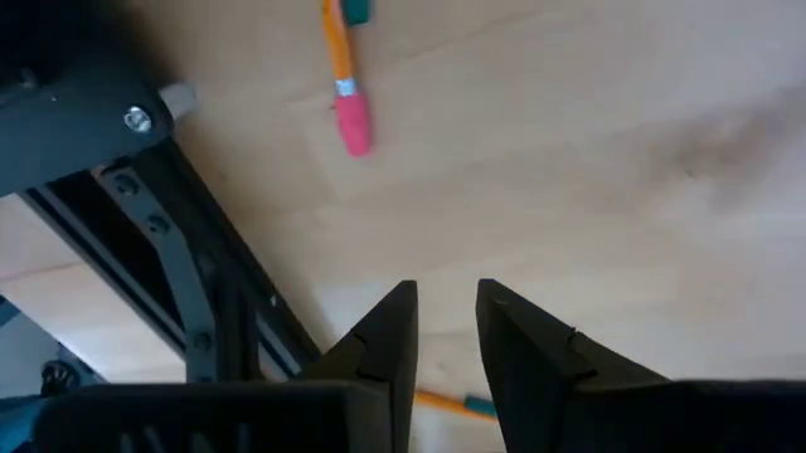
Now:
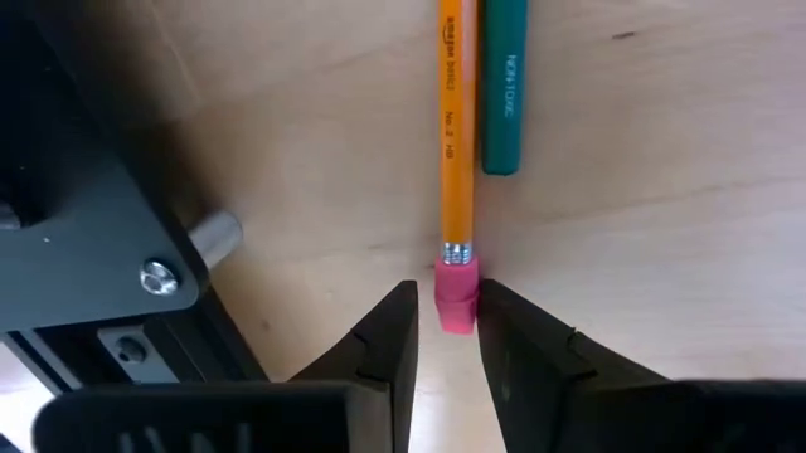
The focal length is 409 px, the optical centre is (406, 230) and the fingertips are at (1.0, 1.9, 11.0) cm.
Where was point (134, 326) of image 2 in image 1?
[125, 166]
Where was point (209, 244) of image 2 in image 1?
[173, 101]
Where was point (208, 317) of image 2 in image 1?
[176, 164]
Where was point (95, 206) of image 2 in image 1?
[86, 69]
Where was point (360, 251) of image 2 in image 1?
[282, 102]
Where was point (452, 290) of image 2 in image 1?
[345, 117]
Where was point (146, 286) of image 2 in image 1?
[128, 123]
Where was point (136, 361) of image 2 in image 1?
[130, 193]
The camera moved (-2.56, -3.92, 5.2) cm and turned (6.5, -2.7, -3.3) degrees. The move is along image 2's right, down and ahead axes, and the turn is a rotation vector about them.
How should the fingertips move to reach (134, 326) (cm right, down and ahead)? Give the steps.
Same point in image 1: (125, 166)
Lens distortion: small
Without the rotation = (125, 166) rotated by (-6.5, 2.7, 3.3) degrees = (159, 199)
Disparity in y = 199 - 326 = -127 px
Pixels from centre = 199 - 230 = -31 px
Depth = (focal length * move down - pixels from centre * move ahead) / disparity = (409 * (-3.92) - (-31) * 5.2) / (-127) = (-1603.28 - (-161.2)) / (-127) = -1442.08 / (-127) = 11.4 cm
Right of the camera = (x - centre x) * depth / focal length = (134 - 406) * 11.4 / 409 = -7.6 cm
Down from the camera = (y - centre y) * depth / focal length = (326 - 230) * 11.4 / 409 = 2.7 cm
Offset = (right, down, depth) - fingertips = (-7.6, 2.7, 11.4) - (1.0, 1.9, 11.0) = (-8.6, 0.8, 0.4) cm
Between the fingers? no
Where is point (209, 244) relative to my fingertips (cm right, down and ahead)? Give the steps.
Same point in image 1: (173, 101)
Lens distortion: small
Without the rotation = (173, 101) rotated by (-6.5, 2.7, 3.3) degrees = (210, 141)
Disparity in y = 141 - 244 = -103 px
Pixels from centre = 141 - 230 = -89 px
Depth = (focal length * move down - pixels from centre * move ahead) / disparity = (409 * (-3.92) - (-89) * 5.2) / (-103) = (-1603.28 - (-462.8)) / (-103) = -1140.48 / (-103) = 11.1 cm
Right of the camera = (x - centre x) * depth / focal length = (209 - 406) * 11.1 / 409 = -5.3 cm
Down from the camera = (y - centre y) * depth / focal length = (244 - 230) * 11.1 / 409 = 0.4 cm
Offset = (right, down, depth) - fingertips = (-5.3, 0.4, 11.1) - (1.0, 1.9, 11.0) = (-6.3, -1.5, 0.1) cm
Between the fingers? no
